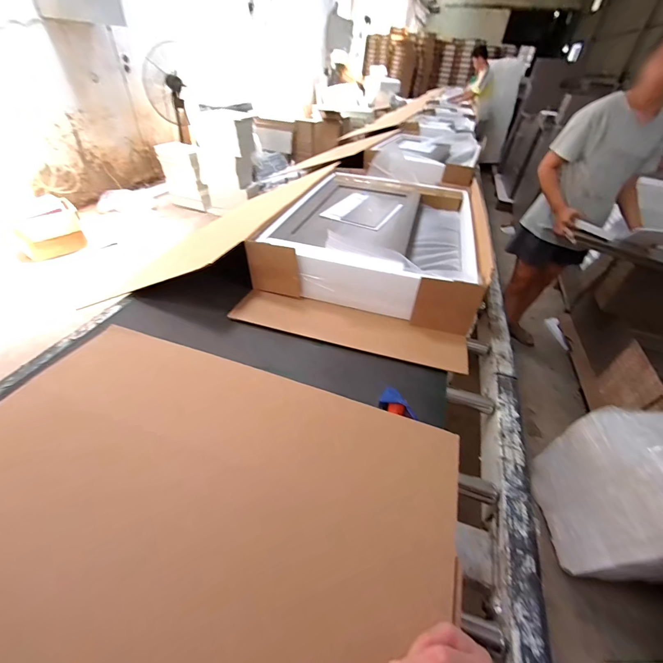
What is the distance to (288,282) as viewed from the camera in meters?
0.891

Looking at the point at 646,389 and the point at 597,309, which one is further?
the point at 597,309

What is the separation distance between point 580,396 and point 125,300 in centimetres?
207.9

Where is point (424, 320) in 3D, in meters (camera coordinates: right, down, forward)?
(0.240, -0.028, 0.833)

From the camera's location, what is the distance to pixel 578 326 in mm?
1951

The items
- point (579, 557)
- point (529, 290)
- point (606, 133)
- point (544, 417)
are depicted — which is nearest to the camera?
point (579, 557)

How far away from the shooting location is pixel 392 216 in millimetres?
1089

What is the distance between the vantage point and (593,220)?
4.652ft

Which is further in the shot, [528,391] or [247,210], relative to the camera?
[247,210]

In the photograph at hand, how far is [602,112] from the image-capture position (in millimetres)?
1259

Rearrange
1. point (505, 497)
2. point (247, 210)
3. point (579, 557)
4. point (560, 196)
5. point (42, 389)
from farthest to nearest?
point (247, 210) → point (560, 196) → point (579, 557) → point (505, 497) → point (42, 389)

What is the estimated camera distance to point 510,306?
1929 millimetres

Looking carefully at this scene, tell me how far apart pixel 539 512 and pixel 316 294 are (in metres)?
1.253

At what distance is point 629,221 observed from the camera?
1.582 metres

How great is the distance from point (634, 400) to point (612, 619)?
82.6 centimetres

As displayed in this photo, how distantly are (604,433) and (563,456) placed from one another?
21.1 cm

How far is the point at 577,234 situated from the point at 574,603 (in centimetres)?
139.9

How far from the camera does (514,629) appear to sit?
0.421 m

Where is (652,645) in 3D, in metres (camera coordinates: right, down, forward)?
(0.968, 0.946, 0.978)

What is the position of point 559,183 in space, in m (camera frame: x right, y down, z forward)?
(1.014, -0.657, 1.439)

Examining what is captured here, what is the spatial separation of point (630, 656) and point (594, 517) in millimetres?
394

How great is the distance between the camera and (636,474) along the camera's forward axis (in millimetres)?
907

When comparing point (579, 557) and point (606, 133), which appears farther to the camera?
point (606, 133)
